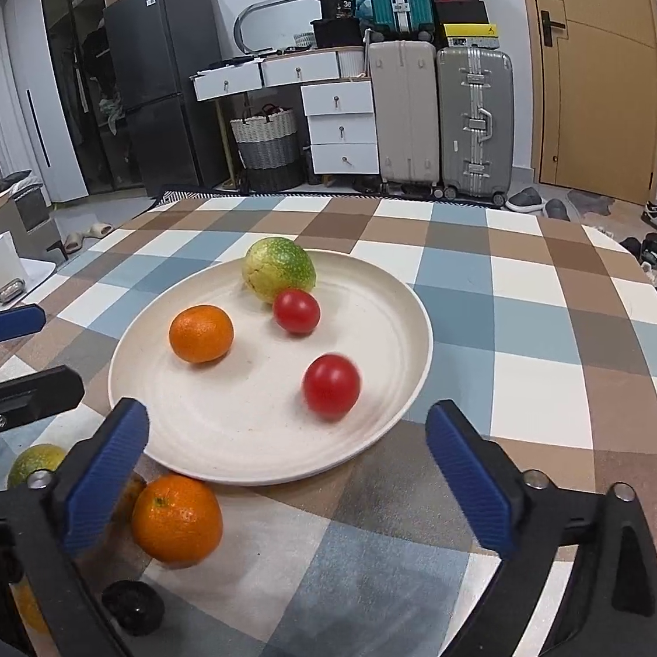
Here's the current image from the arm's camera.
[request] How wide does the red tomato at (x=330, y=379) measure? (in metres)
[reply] About 0.029 m.
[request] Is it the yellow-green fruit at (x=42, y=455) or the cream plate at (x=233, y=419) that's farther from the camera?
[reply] The cream plate is the farther one.
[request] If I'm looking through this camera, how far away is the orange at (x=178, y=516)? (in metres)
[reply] The orange at (x=178, y=516) sits about 0.120 m away.
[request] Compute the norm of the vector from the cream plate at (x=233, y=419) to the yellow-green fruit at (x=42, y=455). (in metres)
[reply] They're about 0.107 m apart.
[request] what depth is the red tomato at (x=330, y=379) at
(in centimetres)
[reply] I'd say 16.6 cm.
